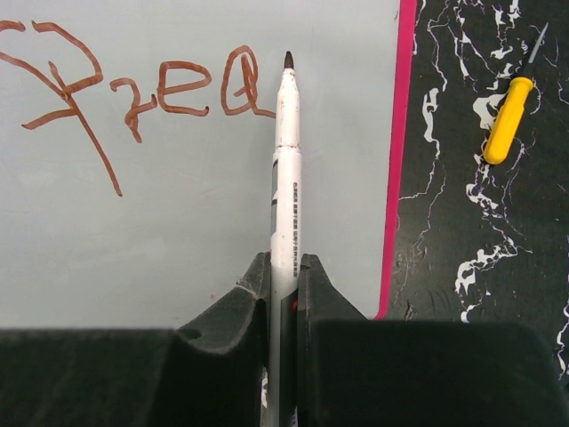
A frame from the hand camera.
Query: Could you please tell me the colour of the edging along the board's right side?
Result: Pinkish red
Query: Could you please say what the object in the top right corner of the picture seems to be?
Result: A small screwdriver
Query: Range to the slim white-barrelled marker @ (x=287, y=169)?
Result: The camera is separated from the slim white-barrelled marker @ (x=287, y=169) by 4.9 inches.
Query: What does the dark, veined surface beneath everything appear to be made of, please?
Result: Marble or a marble-look material
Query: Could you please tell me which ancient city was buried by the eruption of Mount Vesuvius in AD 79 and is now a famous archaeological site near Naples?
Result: The Roman city of Pompeii was buried by that eruption.
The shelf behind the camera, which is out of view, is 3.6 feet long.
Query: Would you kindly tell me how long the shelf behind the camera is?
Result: The shelf behind the camera is 3.6 feet long.
